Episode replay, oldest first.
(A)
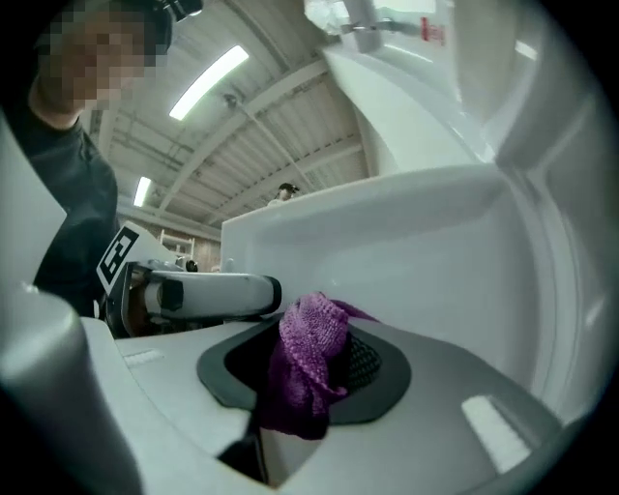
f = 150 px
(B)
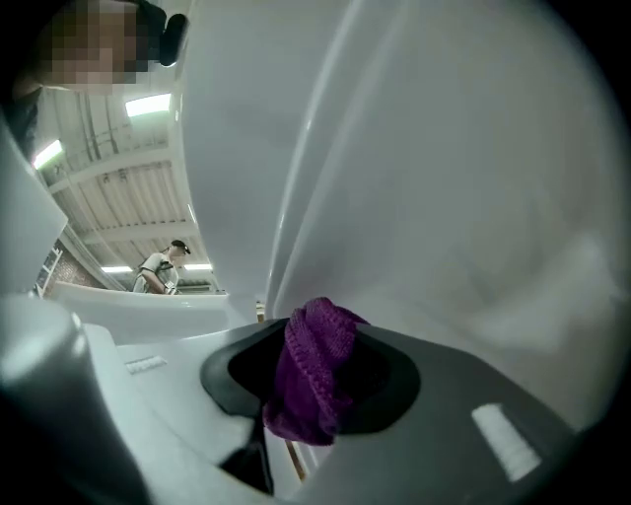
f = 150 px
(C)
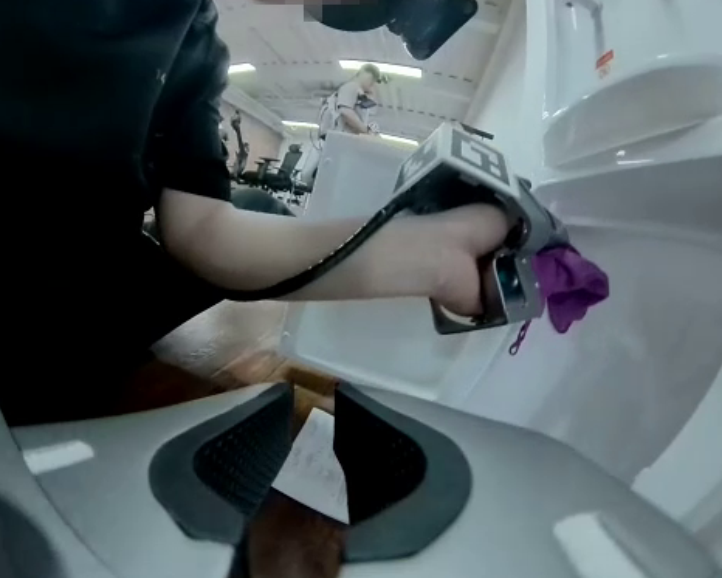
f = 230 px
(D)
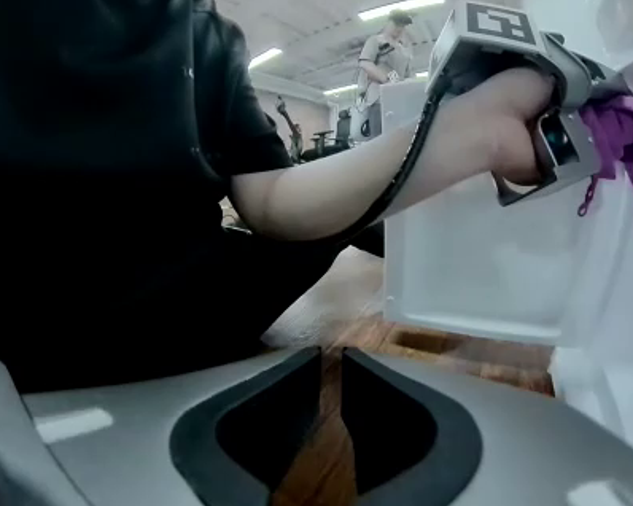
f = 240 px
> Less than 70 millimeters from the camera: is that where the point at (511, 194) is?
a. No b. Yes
a
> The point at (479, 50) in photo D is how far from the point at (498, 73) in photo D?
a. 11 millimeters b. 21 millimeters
b
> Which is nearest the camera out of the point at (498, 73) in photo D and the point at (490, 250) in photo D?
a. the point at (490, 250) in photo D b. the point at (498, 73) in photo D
b
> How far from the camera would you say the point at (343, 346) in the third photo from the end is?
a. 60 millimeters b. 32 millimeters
a
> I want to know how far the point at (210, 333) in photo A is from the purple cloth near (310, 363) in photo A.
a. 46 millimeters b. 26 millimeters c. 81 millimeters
a
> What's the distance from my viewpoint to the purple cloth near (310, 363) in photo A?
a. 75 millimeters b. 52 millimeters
b
